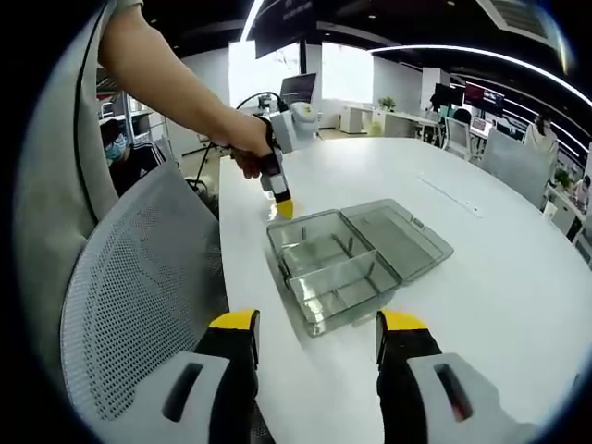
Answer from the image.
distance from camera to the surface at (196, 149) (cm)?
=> Estimated at 361.4 cm.
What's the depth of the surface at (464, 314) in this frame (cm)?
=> Roughly 19.0 cm.
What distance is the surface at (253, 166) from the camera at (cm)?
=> It's about 30.9 cm away.
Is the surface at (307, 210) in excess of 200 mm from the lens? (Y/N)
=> Y.
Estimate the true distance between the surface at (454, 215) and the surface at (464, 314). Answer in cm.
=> ~27.7 cm
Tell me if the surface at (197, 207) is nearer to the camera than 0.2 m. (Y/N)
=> N.
